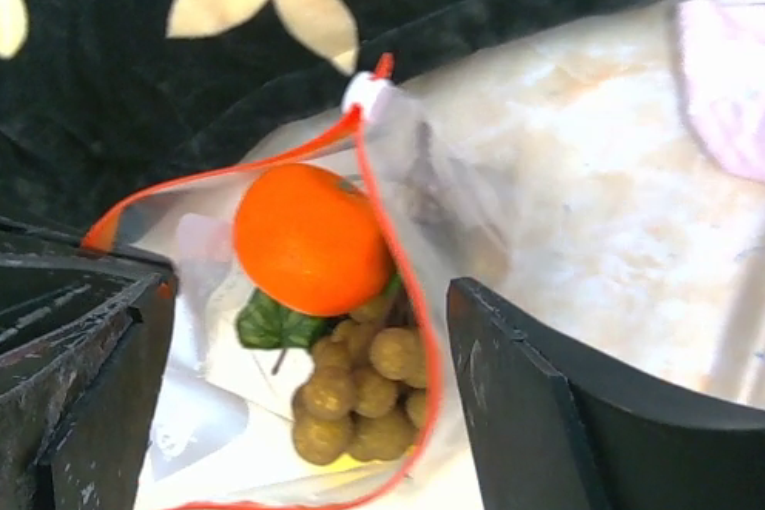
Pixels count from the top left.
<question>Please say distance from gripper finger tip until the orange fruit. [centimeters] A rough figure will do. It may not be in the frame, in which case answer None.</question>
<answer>11</answer>
